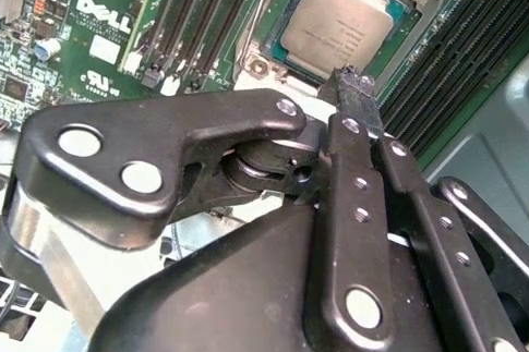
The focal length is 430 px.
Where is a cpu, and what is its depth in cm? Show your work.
Pixel: (336, 29)
Endpoints: (296, 2), (377, 49)
Size in pixels = sqrt((377 - 296)**2 + (49 - 2)**2) = 94 px
True size ~ 4.4 cm
Depth = focal length * true size / size in pixels = 430 * 4.4 / 94 = 20.1 cm
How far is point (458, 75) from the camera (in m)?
0.219
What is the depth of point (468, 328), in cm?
6.9
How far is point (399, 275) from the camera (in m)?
0.084
